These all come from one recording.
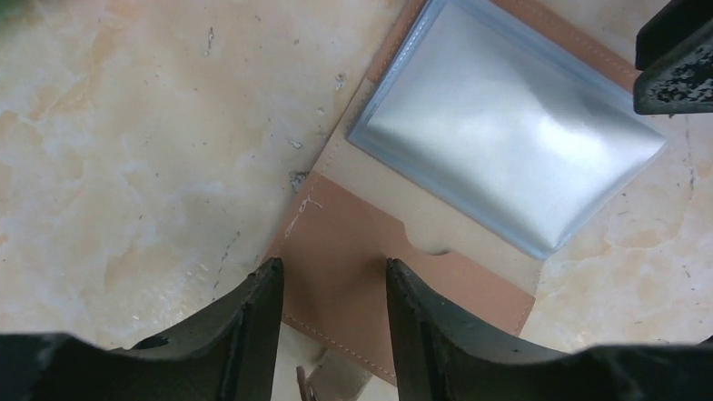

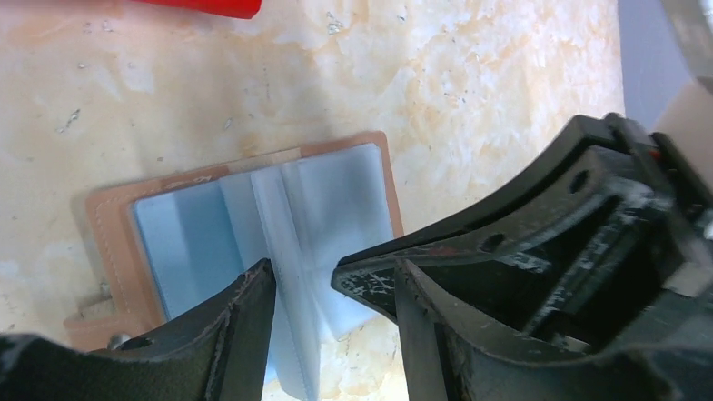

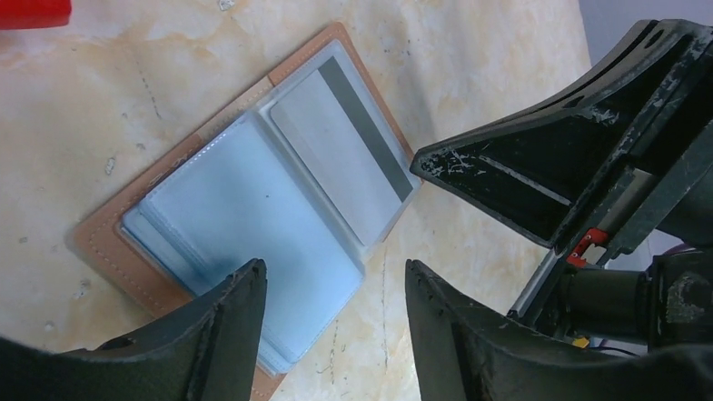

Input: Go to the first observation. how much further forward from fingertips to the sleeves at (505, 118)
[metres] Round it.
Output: 0.04
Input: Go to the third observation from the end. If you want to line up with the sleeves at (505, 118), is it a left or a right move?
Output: right
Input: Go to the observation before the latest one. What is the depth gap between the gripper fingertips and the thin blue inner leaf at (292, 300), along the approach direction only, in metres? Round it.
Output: 0.01
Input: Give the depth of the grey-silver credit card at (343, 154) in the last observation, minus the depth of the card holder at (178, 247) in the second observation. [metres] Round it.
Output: 0.03
